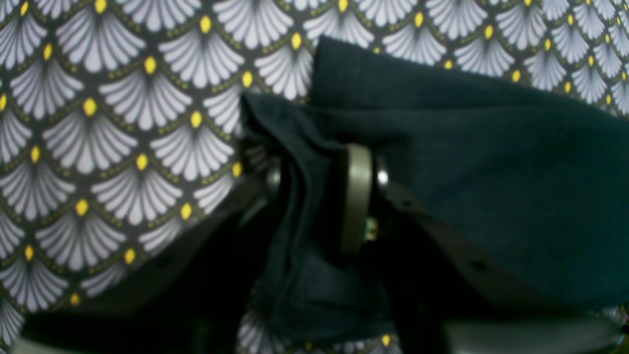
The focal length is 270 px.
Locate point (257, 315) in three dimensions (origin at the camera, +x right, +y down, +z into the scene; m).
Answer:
(-0.027, 0.059, 0.117)

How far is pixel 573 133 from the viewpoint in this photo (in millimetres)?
131

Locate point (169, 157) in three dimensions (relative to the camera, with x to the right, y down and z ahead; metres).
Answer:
(-0.063, -0.009, 0.112)

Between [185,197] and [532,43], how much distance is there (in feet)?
0.625

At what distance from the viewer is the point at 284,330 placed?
110 mm

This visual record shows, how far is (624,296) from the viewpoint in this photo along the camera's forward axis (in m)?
0.140

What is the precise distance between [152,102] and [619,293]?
0.251 metres

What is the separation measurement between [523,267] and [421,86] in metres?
0.102

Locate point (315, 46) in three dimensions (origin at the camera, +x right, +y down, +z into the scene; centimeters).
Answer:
(-0.2, -6.0, 12.1)

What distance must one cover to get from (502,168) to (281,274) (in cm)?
11.3

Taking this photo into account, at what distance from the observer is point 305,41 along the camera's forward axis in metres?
0.119

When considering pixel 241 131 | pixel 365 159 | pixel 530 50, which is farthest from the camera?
pixel 530 50

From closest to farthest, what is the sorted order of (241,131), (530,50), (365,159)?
(365,159)
(241,131)
(530,50)

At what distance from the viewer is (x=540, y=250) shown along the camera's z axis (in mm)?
132

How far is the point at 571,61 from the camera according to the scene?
14.6 cm

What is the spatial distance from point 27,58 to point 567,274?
0.852 feet

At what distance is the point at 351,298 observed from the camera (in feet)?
0.368

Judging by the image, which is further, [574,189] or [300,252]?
[574,189]

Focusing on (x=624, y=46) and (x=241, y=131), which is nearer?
(x=241, y=131)

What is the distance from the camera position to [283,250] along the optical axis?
0.109 m

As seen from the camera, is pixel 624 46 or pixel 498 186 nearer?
pixel 498 186

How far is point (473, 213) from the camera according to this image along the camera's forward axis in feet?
0.409

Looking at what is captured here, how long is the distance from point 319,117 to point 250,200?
47mm
